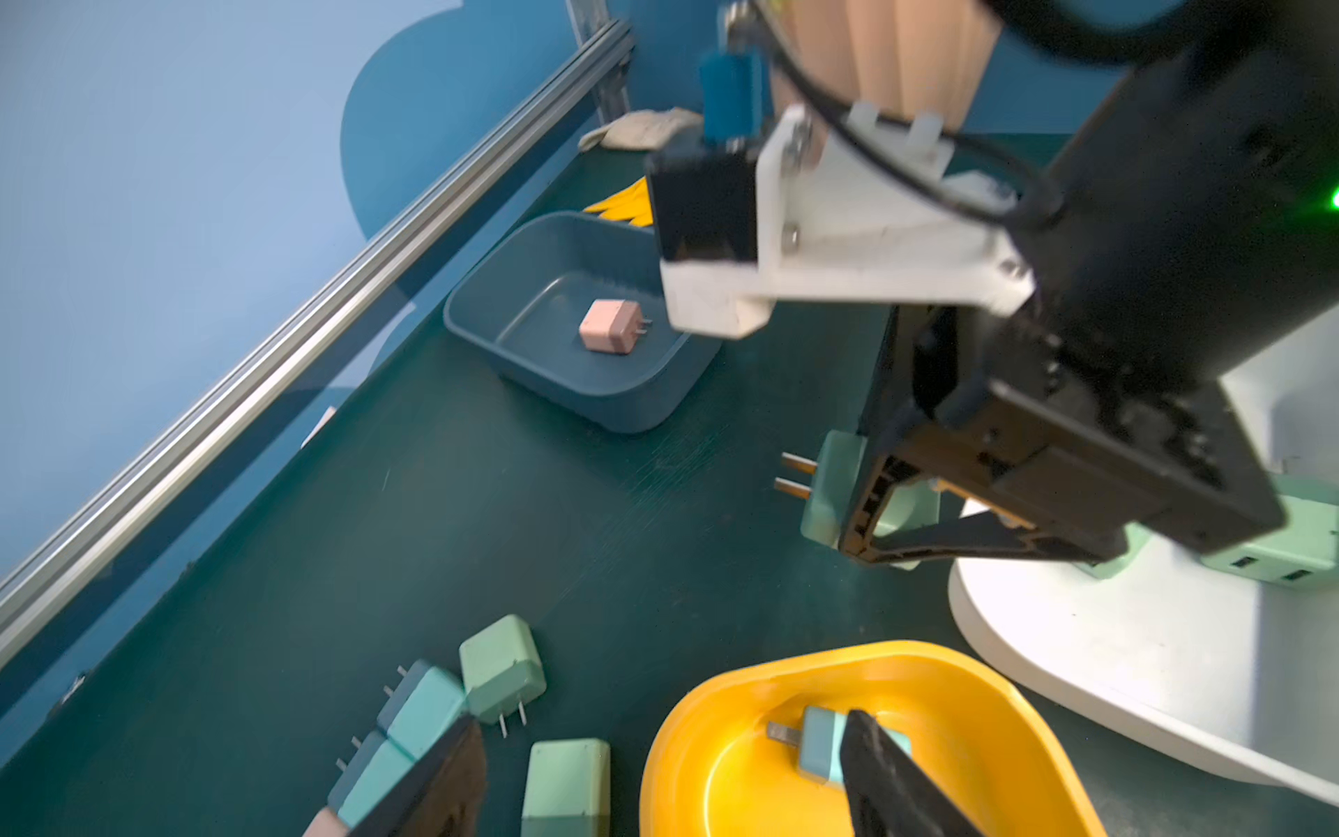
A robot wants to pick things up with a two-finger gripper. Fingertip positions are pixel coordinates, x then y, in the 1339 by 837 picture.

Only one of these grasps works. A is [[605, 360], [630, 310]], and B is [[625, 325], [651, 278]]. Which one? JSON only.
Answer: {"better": "A", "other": "finger_hits_object"}

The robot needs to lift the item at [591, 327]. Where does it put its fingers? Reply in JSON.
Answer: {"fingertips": [[578, 351], [650, 308]]}

